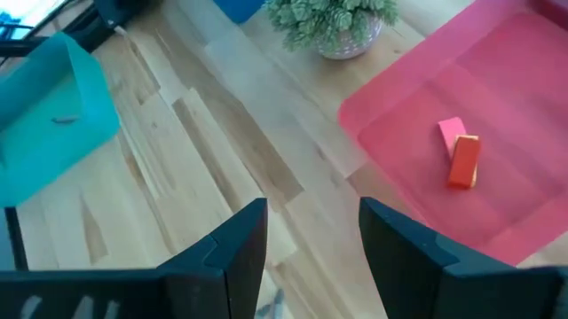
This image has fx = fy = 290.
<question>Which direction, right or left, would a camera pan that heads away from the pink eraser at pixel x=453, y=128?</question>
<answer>left</answer>
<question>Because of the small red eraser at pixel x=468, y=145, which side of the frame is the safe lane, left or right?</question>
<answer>left</answer>
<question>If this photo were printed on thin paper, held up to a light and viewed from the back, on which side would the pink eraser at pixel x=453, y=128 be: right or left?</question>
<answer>left</answer>
